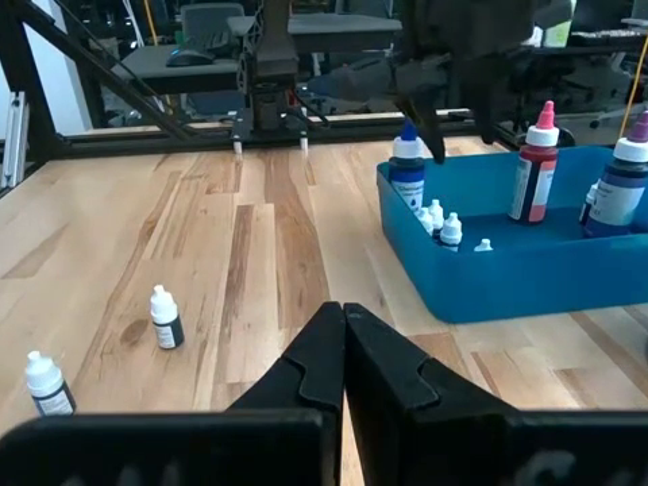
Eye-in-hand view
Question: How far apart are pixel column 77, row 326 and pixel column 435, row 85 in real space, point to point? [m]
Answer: Estimated: 0.331 metres.

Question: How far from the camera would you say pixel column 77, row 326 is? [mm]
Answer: That's 334 millimetres.

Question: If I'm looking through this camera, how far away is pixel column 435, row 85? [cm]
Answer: It's 33.0 centimetres away.

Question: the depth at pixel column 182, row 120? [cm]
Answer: Its depth is about 75.0 centimetres.

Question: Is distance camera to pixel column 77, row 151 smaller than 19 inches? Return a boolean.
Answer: False

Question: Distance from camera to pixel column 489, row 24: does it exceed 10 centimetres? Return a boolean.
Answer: True

